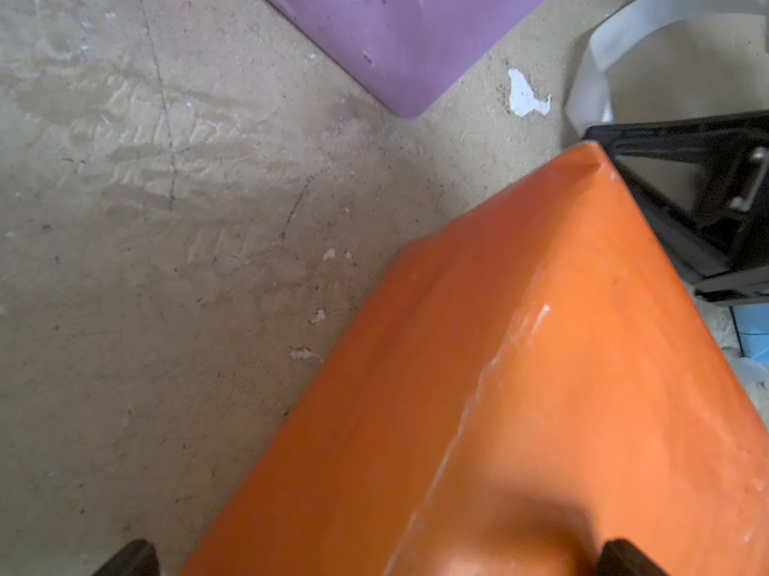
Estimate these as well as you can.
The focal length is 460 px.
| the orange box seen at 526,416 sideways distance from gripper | 2.7 centimeters to the right. |
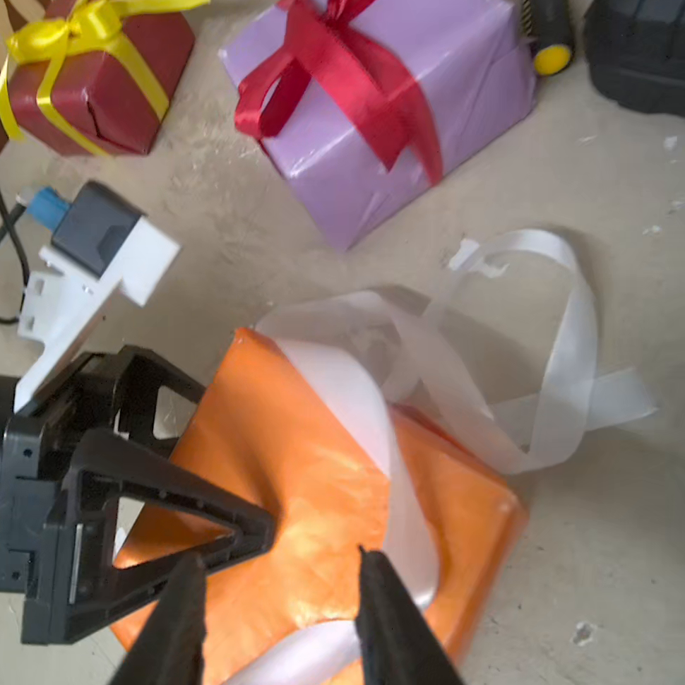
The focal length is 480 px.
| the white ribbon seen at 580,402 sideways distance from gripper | 14.1 centimeters to the right. |
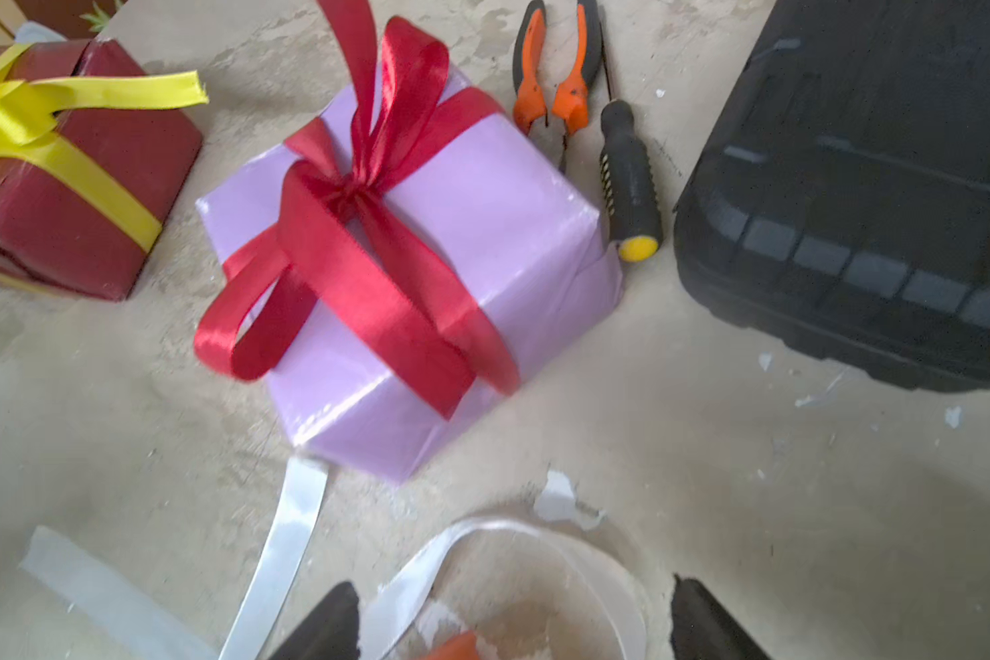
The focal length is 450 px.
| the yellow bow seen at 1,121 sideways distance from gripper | 26.7 centimeters to the left. |
